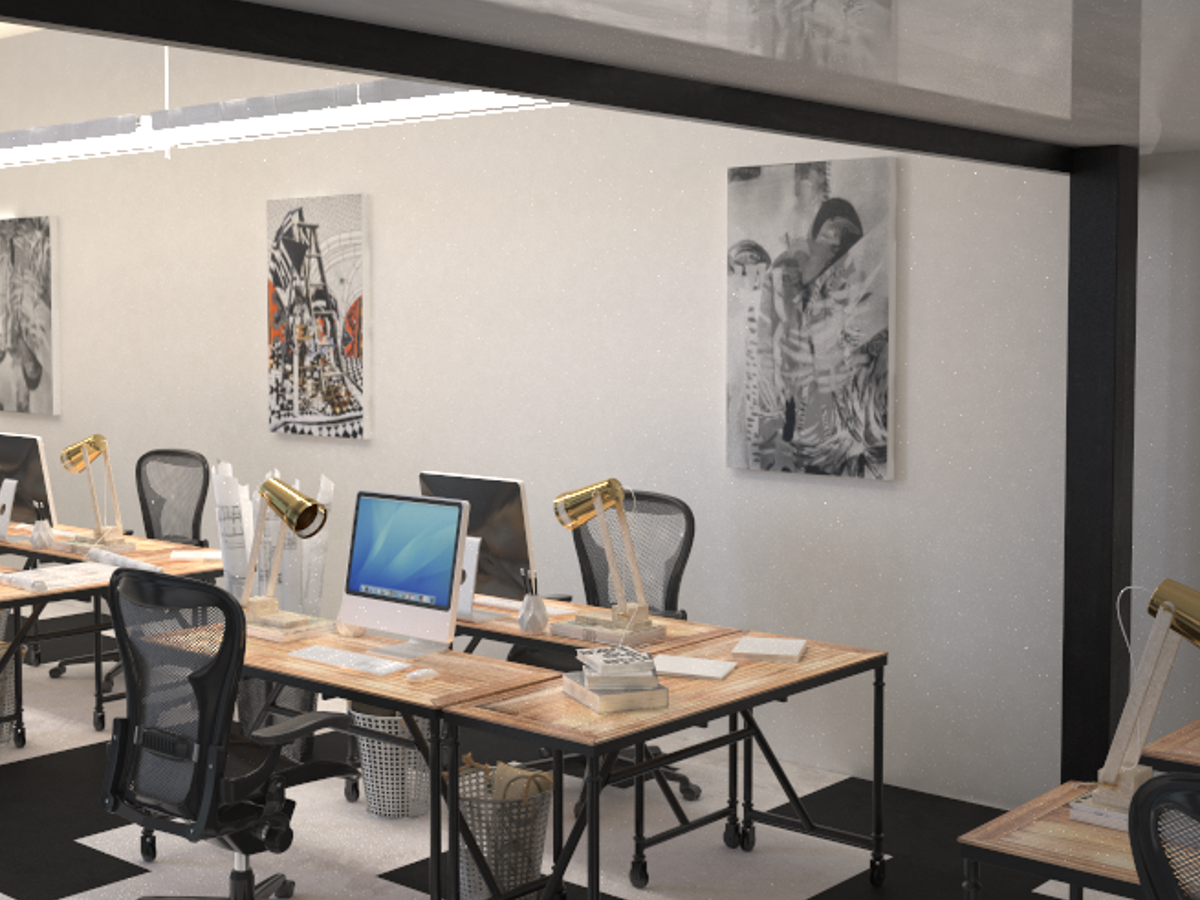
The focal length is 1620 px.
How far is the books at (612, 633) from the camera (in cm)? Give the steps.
Edges: (549, 626), (665, 636)
Physical span ≈ 37.5 cm
Apparent span = √((665 − 549)² + (636 − 626)²) = 116 px
Distance = focal length × physical span ÷ apparent span = 1620 × 37.5 ÷ 116 = 523.7 cm
